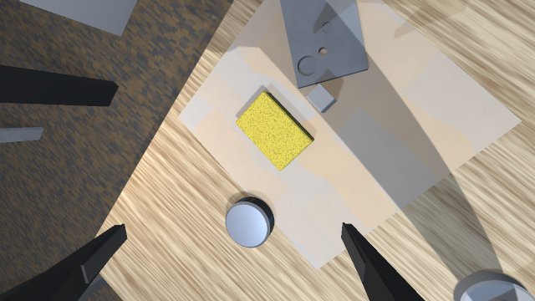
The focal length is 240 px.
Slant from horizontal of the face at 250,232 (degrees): 0
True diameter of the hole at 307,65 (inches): 1.2
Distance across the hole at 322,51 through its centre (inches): 0.5
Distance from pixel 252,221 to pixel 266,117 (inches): 7.0
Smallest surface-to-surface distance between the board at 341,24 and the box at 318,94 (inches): 0.3
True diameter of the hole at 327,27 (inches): 0.6
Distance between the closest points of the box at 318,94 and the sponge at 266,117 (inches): 1.6
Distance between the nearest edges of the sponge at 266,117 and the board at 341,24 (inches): 1.5
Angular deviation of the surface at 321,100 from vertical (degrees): 90
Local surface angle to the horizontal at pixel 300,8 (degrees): 0
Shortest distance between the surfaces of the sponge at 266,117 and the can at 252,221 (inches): 2.9
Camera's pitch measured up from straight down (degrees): 20
